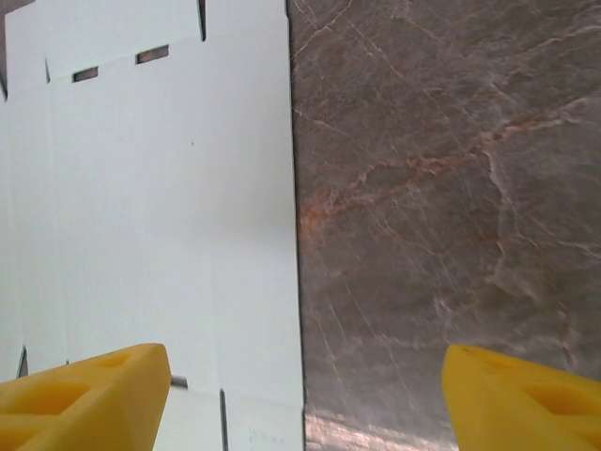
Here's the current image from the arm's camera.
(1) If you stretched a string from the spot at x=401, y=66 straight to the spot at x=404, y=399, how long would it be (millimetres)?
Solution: Roughly 111 mm.
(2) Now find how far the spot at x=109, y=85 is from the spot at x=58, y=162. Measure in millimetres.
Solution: Roughly 54 mm.
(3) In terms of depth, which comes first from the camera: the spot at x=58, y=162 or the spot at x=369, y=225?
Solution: The spot at x=369, y=225.
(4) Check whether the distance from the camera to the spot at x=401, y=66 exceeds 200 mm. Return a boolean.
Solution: False
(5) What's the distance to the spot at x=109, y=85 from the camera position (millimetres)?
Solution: Roughly 176 mm.
